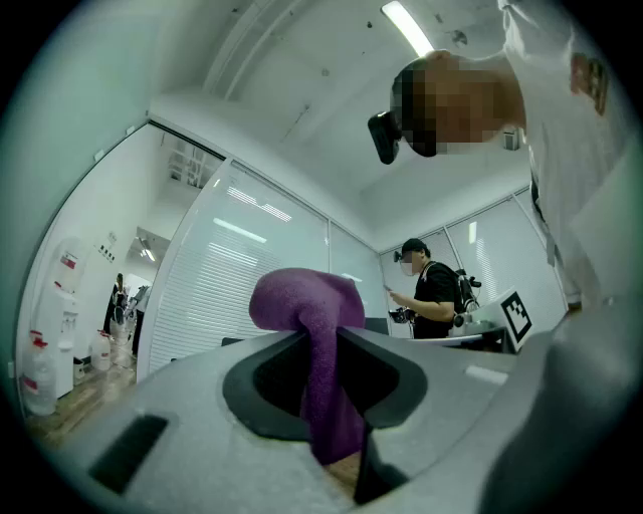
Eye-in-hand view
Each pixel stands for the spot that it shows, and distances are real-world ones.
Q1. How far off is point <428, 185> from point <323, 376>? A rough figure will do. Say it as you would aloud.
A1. Three hundred seven centimetres.

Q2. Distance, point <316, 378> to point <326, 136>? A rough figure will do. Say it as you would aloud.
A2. Two hundred eighty-five centimetres.

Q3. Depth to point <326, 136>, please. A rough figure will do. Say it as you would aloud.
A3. Two hundred ten centimetres.

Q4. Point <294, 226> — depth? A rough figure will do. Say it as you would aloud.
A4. One hundred forty-seven centimetres.

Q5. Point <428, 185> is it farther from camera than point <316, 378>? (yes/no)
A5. Yes.

